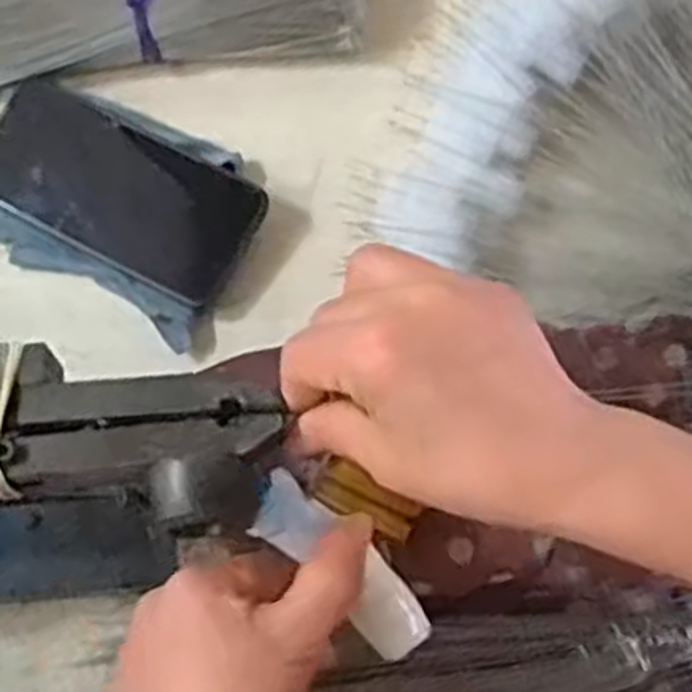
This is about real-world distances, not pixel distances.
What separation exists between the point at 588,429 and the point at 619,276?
26.1 cm

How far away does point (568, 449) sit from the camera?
1.024ft

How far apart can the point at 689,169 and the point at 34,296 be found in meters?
0.378

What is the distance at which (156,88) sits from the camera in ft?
1.974

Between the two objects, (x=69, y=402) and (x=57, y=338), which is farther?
(x=57, y=338)

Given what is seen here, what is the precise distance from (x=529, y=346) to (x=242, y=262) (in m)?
0.269

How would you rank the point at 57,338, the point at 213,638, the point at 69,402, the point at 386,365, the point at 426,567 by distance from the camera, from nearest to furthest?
the point at 386,365 → the point at 213,638 → the point at 69,402 → the point at 426,567 → the point at 57,338

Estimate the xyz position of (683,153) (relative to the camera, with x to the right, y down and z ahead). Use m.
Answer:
(0.193, -0.110, 0.572)

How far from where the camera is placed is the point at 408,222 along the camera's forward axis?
1.738 ft

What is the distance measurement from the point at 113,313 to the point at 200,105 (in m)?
0.142

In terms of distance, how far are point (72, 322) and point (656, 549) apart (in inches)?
13.83

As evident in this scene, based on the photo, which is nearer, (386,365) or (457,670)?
(386,365)

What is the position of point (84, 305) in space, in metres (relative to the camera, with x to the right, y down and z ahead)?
(-0.145, -0.022, 0.551)

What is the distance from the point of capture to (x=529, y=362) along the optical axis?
32.4cm

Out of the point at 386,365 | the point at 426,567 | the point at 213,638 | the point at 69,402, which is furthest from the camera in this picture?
the point at 426,567

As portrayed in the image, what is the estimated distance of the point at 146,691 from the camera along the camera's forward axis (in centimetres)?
36.7

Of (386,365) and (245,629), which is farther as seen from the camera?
(245,629)

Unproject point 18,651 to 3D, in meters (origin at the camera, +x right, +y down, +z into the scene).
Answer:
(-0.161, 0.150, 0.484)

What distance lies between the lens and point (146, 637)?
0.374 m

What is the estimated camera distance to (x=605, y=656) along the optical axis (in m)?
0.473

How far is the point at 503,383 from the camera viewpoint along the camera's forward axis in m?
0.315

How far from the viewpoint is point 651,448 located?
1.045 ft

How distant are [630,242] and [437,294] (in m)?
0.288
